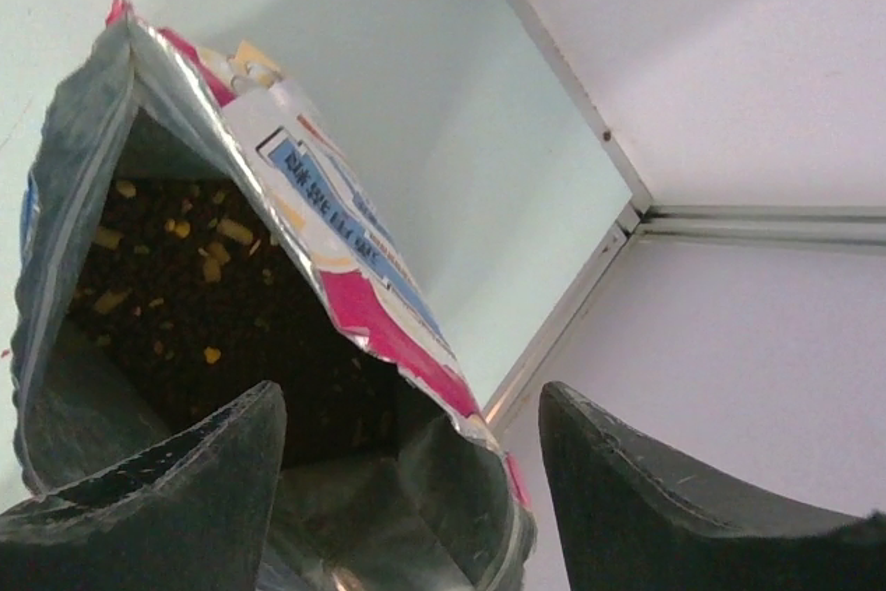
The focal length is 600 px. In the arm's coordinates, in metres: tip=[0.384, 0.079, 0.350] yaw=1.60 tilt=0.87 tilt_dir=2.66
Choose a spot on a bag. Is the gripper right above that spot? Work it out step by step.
Bag: at (215, 278)
Where the gripper would land: (210, 291)
Error right in the picture ~ 0.004 m
Error up in the picture ~ 0.008 m
Picture right, in the arm's axes = (cos(yaw), sin(yaw)) = (cos(1.60), sin(1.60)) = (-0.029, 1.000)
Picture up, in the arm's axes = (-sin(yaw), cos(yaw)) = (-1.000, -0.029)
Move = error right * picture right + error up * picture up = 0.004 * (-0.029, 1.000) + 0.008 * (-1.000, -0.029) = (-0.008, 0.004) m
Target = tip + move = (0.384, 0.079) + (-0.008, 0.004) = (0.376, 0.083) m
Length of the move = sqrt((-0.008)**2 + 0.004**2) = 0.009 m
Lined up (within 0.02 m)? 0.009 < 0.02, so yes
